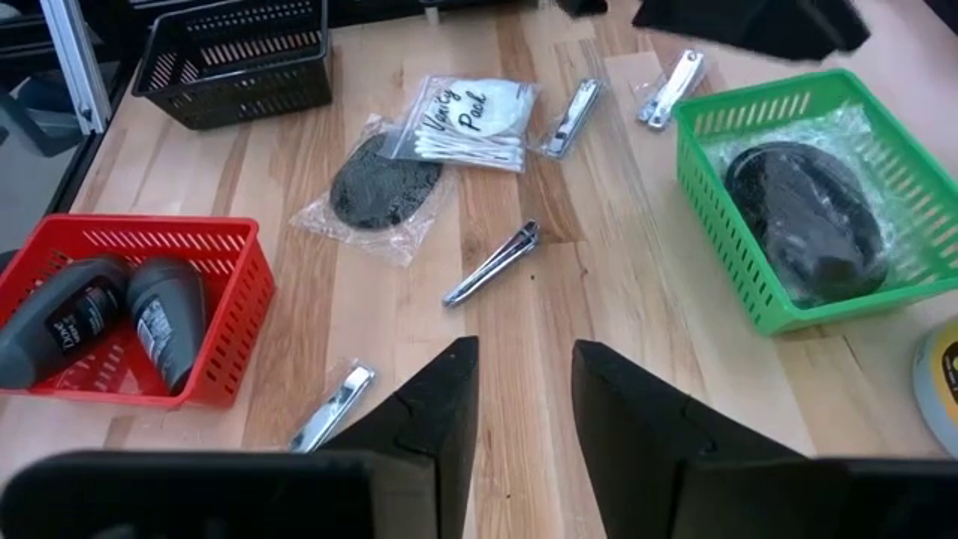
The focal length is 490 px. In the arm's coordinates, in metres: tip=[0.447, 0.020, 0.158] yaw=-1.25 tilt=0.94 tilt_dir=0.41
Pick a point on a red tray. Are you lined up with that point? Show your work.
Red tray: pixel (225, 337)
Spot straight below the gripper: (537, 484)
Gap right in the image ≈ -0.168 m
Gap up in the image ≈ 0.071 m
Image right, in the arm's axes = (cos(yaw), sin(yaw)) = (cos(-1.25), sin(-1.25)) = (0.315, -0.949)
Image up, in the arm's axes = (-sin(yaw), cos(yaw)) = (0.949, 0.315)
Move = gap right × image right + gap up × image up = -0.168 × (0.315, -0.949) + 0.071 × (0.949, 0.315) = (0.014, 0.182) m
Target = tip + move = (0.447, 0.020) + (0.014, 0.182) = (0.461, 0.202) m
Distance to move = √(0.014² + 0.182²) = 0.183 m
Lined up (within 0.02 m)? 0.183 ≥ 0.02, so no
